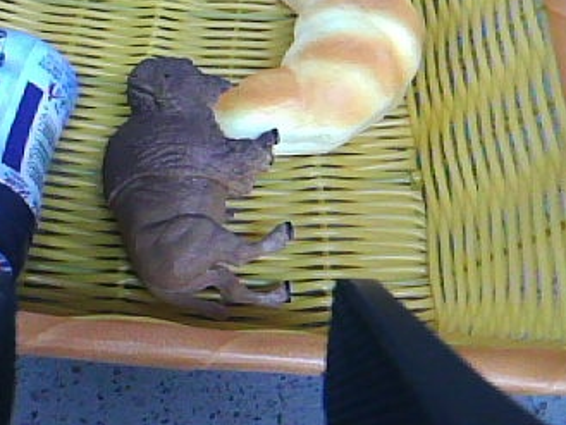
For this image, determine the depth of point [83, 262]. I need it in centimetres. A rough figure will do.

It's about 29 cm away.

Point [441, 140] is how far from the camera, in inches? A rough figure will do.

13 in, roughly.

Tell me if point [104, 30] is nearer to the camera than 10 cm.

no

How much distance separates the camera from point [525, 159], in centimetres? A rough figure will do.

29 cm from the camera.

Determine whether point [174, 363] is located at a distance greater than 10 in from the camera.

no

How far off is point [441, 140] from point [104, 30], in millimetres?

approx 141 mm

